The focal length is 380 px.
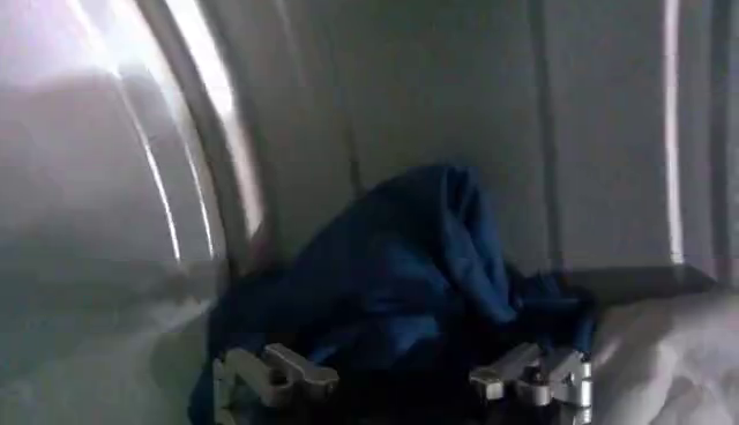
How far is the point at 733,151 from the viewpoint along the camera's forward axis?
20.1cm

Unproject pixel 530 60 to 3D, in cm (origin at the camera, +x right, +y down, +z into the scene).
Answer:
(9.9, -9.2, 22.8)

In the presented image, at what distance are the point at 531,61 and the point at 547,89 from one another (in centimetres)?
1.9

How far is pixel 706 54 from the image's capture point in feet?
0.65

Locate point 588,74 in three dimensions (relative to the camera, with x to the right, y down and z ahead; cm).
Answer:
(12.8, -8.0, 21.9)

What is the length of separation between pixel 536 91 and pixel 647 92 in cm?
5.8

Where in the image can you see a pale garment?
(676, 358)

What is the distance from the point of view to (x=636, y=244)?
22.0cm

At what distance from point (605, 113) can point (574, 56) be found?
38mm

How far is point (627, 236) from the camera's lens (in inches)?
8.69

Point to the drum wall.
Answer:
(116, 231)

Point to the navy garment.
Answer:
(404, 277)

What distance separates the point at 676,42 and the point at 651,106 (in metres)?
0.03

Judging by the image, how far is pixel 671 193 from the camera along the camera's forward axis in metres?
0.21

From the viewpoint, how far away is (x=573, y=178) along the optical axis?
0.744 feet

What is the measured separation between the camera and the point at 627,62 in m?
0.21

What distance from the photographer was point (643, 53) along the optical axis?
8.23 inches
